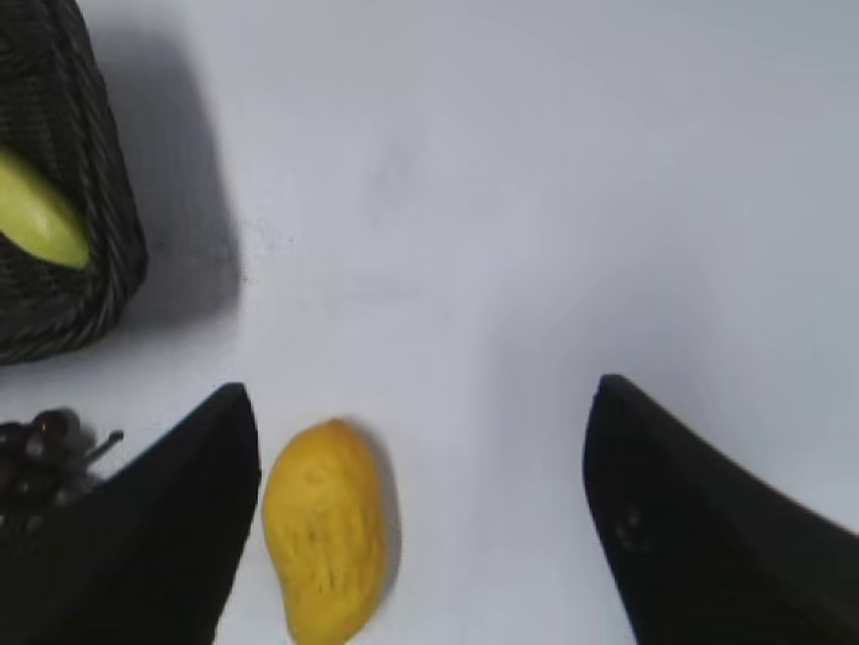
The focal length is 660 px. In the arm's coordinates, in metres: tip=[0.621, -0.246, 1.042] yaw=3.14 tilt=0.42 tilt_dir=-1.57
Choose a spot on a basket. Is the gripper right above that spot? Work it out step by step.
Basket: pixel (94, 257)
Where the gripper would land: (418, 338)
Gap right in the picture: about -0.136 m
Gap up in the picture: about 0.042 m
Picture right, in the arm's axes = (cos(yaw), sin(yaw)) = (cos(3.14), sin(3.14)) = (-1.000, 0.002)
Picture up, in the arm's axes = (-sin(yaw), cos(yaw)) = (-0.002, -1.000)
Move = gap right * picture right + gap up * picture up = -0.136 * (-1.000, 0.002) + 0.042 * (-0.002, -1.000) = (0.136, -0.042) m
New position = tip + move = (0.621, -0.246) + (0.136, -0.042) = (0.757, -0.288) m
Distance to move = sqrt(0.136^2 + (-0.042)^2) = 0.142 m
Lined up (within 0.02 m)? 0.142 >= 0.02, so no
